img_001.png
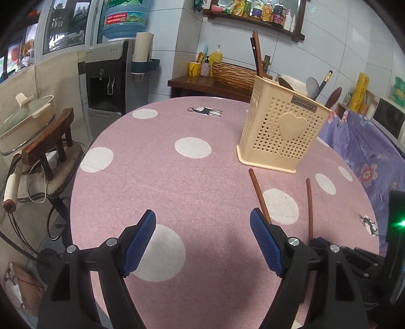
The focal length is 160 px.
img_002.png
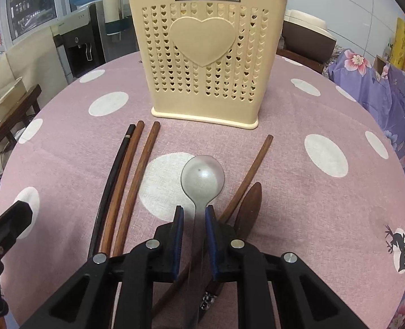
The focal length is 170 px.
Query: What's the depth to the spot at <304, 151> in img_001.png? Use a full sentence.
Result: Relative to the camera, the spot at <304, 151> in img_001.png sits at a depth of 25.4 cm.
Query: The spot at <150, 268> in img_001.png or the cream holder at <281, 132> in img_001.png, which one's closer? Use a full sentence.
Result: Comparing the cream holder at <281, 132> in img_001.png with the spot at <150, 268> in img_001.png, the nearer to the camera is the spot at <150, 268> in img_001.png.
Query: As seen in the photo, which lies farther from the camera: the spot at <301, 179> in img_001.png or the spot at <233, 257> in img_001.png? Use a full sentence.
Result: For the spot at <301, 179> in img_001.png versus the spot at <233, 257> in img_001.png, the deeper object is the spot at <301, 179> in img_001.png.
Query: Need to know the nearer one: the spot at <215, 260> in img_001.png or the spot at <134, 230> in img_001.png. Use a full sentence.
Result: Between the spot at <215, 260> in img_001.png and the spot at <134, 230> in img_001.png, the one closer to the camera is the spot at <134, 230> in img_001.png.
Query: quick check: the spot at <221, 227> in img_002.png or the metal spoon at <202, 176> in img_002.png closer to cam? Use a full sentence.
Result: Between the spot at <221, 227> in img_002.png and the metal spoon at <202, 176> in img_002.png, the one more in the foreground is the spot at <221, 227> in img_002.png.
